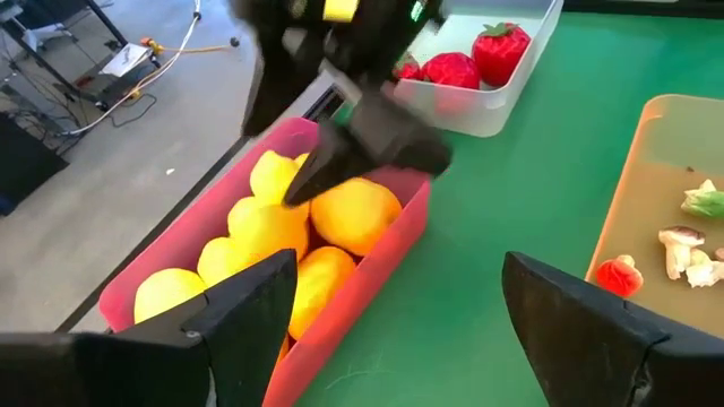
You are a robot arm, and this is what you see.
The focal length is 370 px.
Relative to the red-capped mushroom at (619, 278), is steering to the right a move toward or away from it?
toward
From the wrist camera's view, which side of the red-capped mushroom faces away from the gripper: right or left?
right
